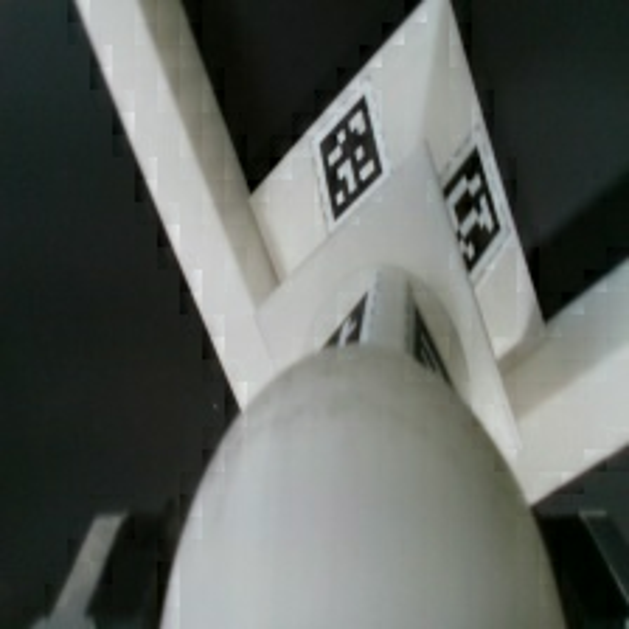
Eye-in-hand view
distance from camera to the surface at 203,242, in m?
0.164 metres
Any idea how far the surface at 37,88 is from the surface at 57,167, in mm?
20 millimetres
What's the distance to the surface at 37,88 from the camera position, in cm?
19.8 centimetres
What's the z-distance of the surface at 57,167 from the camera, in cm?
20.5 centimetres
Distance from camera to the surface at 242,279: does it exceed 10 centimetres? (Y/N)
Y
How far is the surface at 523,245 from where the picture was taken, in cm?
17.1 centimetres
